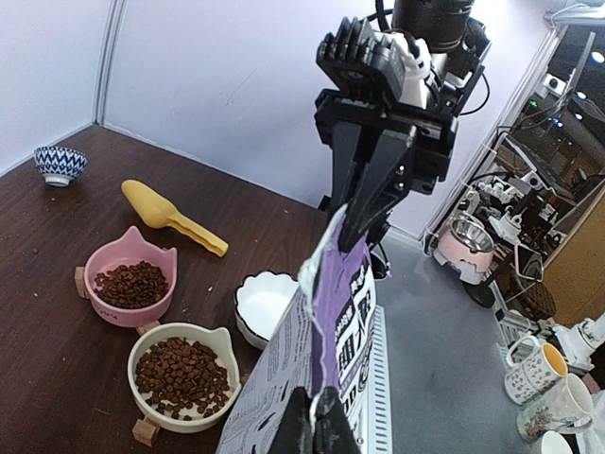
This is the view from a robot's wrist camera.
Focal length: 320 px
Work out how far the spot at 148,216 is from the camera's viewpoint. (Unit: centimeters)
Approximately 49.2 centimeters.
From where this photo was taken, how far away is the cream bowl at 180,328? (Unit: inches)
Maybe 13.8 inches.
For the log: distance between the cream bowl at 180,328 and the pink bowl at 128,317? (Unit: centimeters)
roughly 6.8 centimeters
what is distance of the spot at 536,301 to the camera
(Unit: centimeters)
The depth is 122.7 centimeters.
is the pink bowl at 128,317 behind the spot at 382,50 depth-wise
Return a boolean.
true
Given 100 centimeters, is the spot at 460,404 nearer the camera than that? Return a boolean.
true
